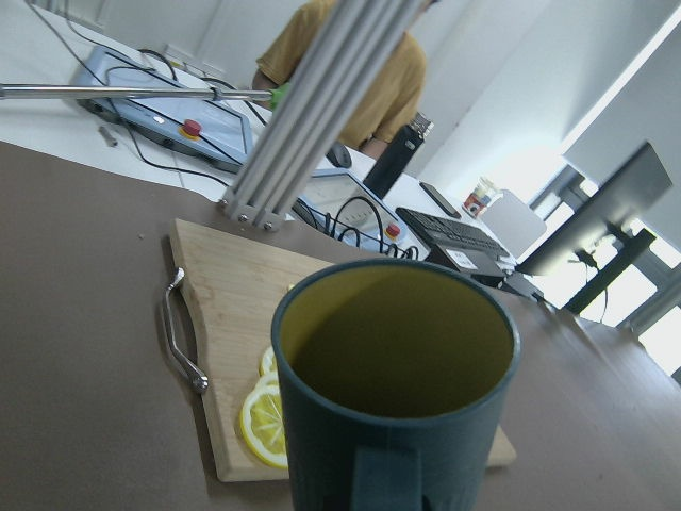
[request] Judging from the image, how far is pixel <234, 208> from pixel <245, 134> (inches)?
[reply] 18 in
[request] Judging from the image, how far is pixel <154, 268> from pixel <153, 145> (inches)?
[reply] 16 in
[request] Judging from the image, how far is pixel <267, 285> from pixel <582, 476> (inches)?
[reply] 18 in
